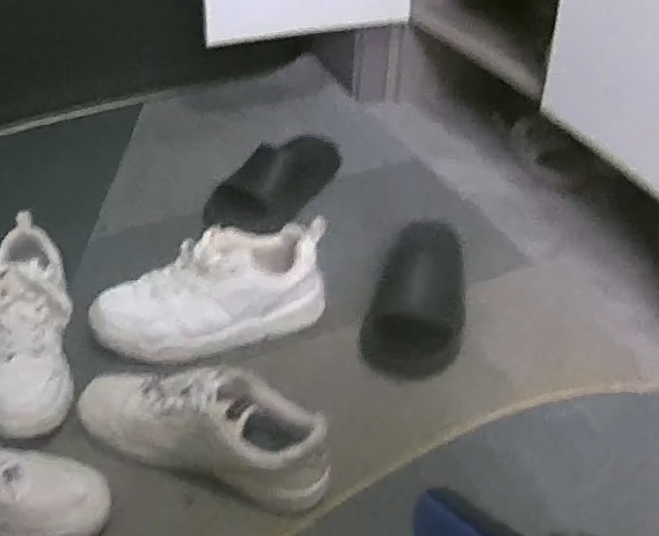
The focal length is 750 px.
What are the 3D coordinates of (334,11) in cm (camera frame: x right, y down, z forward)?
(2.1, -44.3, 125.0)

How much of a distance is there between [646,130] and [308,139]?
1.760ft

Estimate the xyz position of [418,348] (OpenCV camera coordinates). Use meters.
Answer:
(0.106, 0.093, 0.879)

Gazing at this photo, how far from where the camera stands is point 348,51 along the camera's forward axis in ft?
4.484

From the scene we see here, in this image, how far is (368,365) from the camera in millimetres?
881

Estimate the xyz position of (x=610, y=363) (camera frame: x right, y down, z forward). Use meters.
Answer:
(0.366, 0.115, 0.914)

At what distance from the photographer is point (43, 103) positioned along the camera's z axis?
50.41 inches

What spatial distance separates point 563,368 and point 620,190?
47.2cm

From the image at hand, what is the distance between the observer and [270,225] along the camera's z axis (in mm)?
1053

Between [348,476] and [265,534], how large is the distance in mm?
112

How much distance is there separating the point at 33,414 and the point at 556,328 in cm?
65.4

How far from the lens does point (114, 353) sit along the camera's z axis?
33.85 inches

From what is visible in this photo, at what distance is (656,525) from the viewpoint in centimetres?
72.9

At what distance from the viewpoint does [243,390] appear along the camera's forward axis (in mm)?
709

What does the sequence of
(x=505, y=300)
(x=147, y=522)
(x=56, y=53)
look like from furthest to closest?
1. (x=56, y=53)
2. (x=505, y=300)
3. (x=147, y=522)

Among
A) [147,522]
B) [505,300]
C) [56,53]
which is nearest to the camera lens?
[147,522]

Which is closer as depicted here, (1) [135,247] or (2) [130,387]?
(2) [130,387]

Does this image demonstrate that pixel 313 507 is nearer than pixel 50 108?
Yes

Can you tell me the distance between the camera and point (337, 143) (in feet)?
4.156

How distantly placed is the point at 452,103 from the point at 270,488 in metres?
0.959

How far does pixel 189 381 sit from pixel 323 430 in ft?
0.454

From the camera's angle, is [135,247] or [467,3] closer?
[135,247]

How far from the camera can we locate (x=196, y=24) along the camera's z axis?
1.334 metres
